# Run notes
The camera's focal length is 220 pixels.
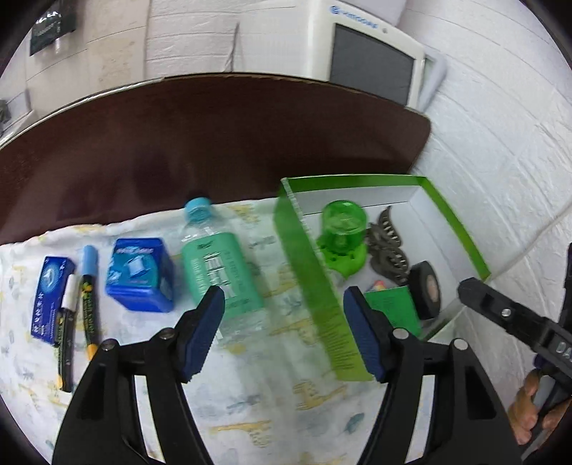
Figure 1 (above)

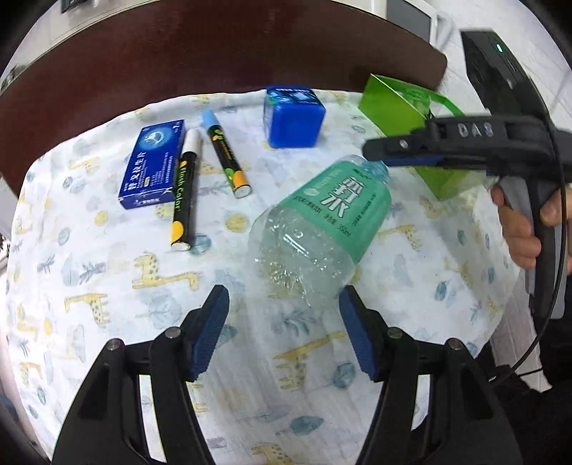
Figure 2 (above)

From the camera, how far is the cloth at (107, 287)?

Roughly 12.7 centimeters from the viewpoint.

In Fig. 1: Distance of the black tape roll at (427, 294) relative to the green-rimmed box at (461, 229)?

Around 15.4 centimeters, point to point.

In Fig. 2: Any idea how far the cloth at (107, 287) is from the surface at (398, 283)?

Roughly 24.1 centimeters.

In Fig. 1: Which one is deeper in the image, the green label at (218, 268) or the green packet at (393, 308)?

That's the green packet.

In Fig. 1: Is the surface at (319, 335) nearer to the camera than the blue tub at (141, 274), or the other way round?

Going with the blue tub at (141, 274).

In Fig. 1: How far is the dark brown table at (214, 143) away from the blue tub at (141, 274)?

Best guess: 13.3 centimeters.

